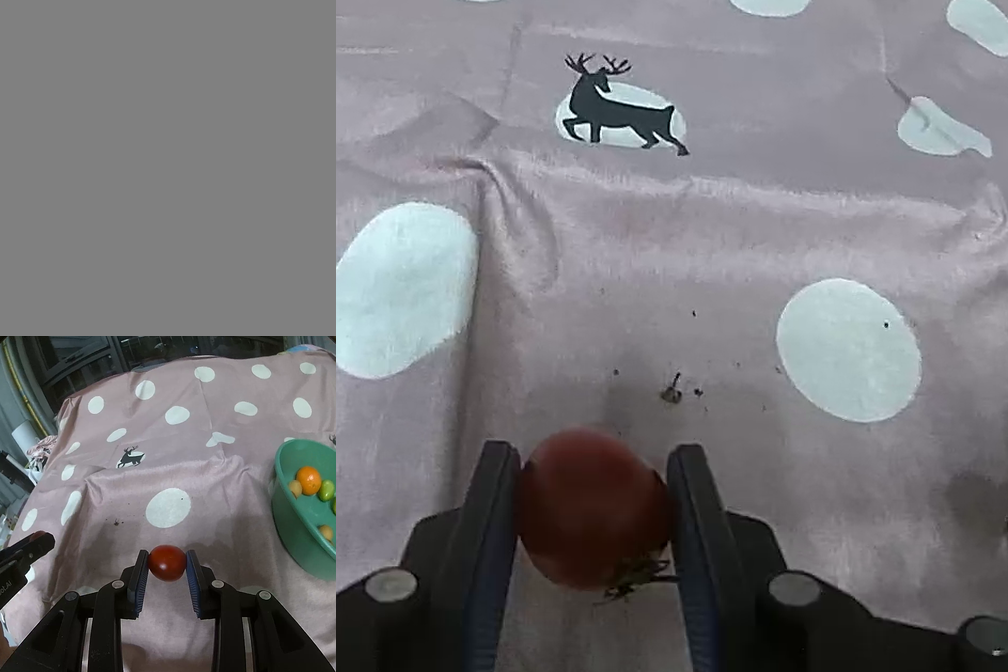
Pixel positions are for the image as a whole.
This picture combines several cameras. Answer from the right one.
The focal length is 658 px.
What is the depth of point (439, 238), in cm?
23.2
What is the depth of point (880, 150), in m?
0.335
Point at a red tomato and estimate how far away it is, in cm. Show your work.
Pixel: (596, 507)
Opposite edges: (542, 441), (630, 568)
Size in the image = sqrt((630 - 542)^2 + (568 - 441)^2) = 155 px
True size ≈ 2.7 cm
Distance = focal length * true size / size in the image = 658 * 2.7 / 155 = 11.5 cm
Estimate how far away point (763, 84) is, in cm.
37.1
